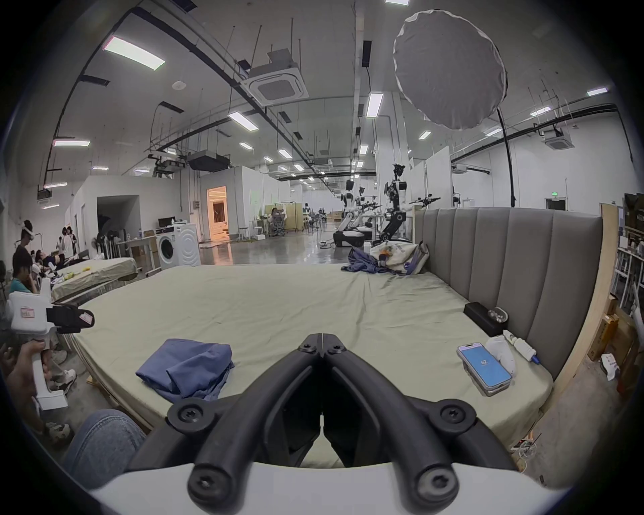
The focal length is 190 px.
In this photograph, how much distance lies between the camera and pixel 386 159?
18.268 ft

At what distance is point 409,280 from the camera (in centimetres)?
86.1

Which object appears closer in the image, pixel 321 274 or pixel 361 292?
pixel 361 292

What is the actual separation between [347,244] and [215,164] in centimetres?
614.5

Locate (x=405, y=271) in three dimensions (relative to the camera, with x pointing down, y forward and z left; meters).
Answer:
(0.069, 0.946, -0.442)

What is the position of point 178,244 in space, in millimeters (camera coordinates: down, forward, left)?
(-225, 2570, 2355)

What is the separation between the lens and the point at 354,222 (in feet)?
15.152

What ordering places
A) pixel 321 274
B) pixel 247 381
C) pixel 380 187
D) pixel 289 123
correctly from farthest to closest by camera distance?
pixel 289 123, pixel 380 187, pixel 321 274, pixel 247 381

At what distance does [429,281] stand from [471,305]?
12.35 inches

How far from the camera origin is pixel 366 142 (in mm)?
6415

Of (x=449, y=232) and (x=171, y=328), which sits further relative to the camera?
(x=449, y=232)

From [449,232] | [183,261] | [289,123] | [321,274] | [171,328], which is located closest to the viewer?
[171,328]

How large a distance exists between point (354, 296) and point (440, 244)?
508mm

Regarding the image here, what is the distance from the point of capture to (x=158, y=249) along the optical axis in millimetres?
2549

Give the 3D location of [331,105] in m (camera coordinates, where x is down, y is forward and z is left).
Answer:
(-5.482, 5.447, -0.348)

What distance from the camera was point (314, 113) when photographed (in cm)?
592.2

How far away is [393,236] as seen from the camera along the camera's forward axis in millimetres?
2960

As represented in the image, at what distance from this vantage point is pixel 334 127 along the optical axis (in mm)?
6566

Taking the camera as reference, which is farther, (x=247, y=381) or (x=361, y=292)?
(x=361, y=292)

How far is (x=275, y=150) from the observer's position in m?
7.093

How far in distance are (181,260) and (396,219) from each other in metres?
3.488

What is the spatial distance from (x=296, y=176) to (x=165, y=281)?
725.3 cm

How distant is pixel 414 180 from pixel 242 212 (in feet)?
19.514
